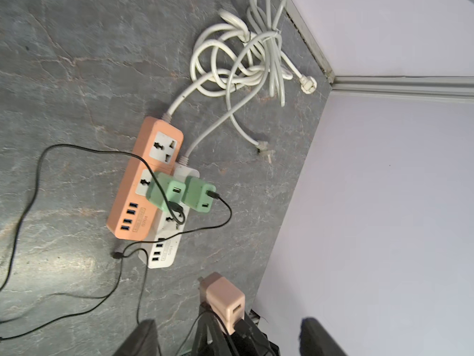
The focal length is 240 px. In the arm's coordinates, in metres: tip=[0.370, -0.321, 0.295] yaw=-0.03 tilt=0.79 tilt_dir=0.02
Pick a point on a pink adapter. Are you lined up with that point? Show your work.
Pink adapter: at (223, 298)
Where the gripper would land if lowered straight down: (52, 170)
Error right in the picture ≈ 0.075 m
Error up in the picture ≈ -0.094 m
Picture right, in the arm's axes = (cos(yaw), sin(yaw)) = (cos(-0.03), sin(-0.03)) = (1.000, -0.030)
Picture up, in the arm's axes = (-sin(yaw), cos(yaw)) = (0.030, 1.000)
Move = error right × picture right + error up × picture up = 0.075 × (1.000, -0.030) + (-0.094) × (0.030, 1.000) = (0.072, -0.096) m
Goal = tip + move = (0.370, -0.321) + (0.072, -0.096) = (0.442, -0.417) m
Length of the move = √(0.072² + (-0.096)²) = 0.120 m
Lined up (within 0.02 m)? 0.120 ≥ 0.02, so no
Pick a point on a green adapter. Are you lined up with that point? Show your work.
Green adapter: at (167, 192)
Where the gripper would land if lowered straight down: (52, 170)
Error right in the picture ≈ 0.098 m
Error up in the picture ≈ -0.032 m
Picture right, in the arm's axes = (cos(yaw), sin(yaw)) = (cos(-0.03), sin(-0.03)) = (1.000, -0.030)
Picture up, in the arm's axes = (-sin(yaw), cos(yaw)) = (0.030, 1.000)
Move = error right × picture right + error up × picture up = 0.098 × (1.000, -0.030) + (-0.032) × (0.030, 1.000) = (0.097, -0.035) m
Goal = tip + move = (0.370, -0.321) + (0.097, -0.035) = (0.467, -0.356) m
Length of the move = √(0.097² + (-0.035)²) = 0.103 m
Lined up (within 0.02 m)? 0.103 ≥ 0.02, so no
